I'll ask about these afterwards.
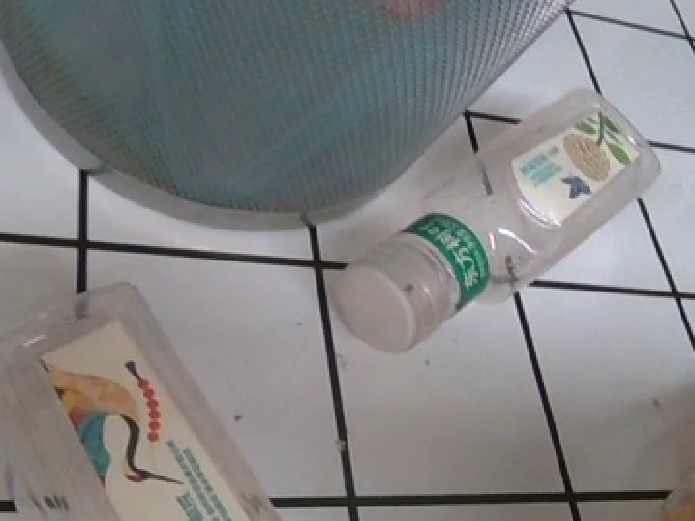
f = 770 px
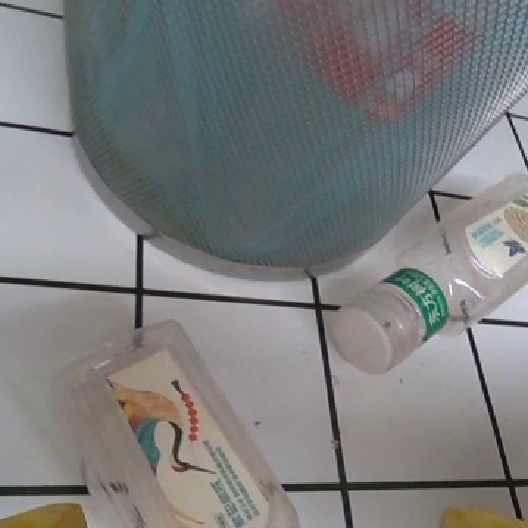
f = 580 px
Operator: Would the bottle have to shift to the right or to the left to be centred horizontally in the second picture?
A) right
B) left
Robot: B) left
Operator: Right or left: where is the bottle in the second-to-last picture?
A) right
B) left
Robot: A) right
